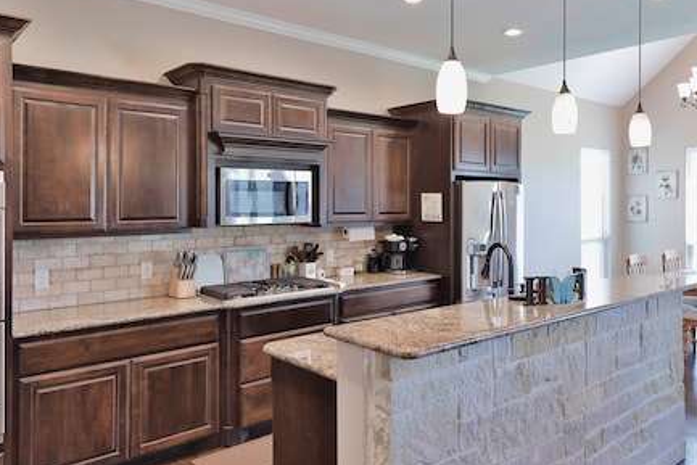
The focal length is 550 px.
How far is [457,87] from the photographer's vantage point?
2269 millimetres

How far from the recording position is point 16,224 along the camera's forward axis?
316 cm

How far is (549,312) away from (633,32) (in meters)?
3.23

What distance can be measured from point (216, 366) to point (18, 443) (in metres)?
1.04

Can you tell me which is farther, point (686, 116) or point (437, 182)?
point (686, 116)

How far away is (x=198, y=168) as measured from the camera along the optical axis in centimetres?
376

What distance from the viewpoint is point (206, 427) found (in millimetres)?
3595

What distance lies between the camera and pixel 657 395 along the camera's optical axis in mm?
3089

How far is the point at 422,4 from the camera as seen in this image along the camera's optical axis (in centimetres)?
384

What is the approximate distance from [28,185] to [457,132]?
3148 mm

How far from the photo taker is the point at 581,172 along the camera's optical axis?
24.9 feet

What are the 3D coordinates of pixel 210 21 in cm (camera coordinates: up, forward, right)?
(155, 409, -101)

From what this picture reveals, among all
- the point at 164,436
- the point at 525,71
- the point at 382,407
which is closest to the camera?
the point at 382,407

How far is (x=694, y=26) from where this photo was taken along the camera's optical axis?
4.12m

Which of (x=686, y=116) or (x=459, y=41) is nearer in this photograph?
(x=459, y=41)

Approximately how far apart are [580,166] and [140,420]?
6.37 meters

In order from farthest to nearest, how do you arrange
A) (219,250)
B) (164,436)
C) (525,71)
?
1. (525,71)
2. (219,250)
3. (164,436)

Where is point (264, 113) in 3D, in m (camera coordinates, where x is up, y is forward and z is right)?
(0.84, 3.89, -0.57)

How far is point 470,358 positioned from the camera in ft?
6.92

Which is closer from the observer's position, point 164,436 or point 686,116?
point 164,436

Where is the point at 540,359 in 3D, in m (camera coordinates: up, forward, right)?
(-0.55, 2.38, 0.84)

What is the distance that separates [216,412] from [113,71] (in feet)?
7.49

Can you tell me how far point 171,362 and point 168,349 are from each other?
8cm
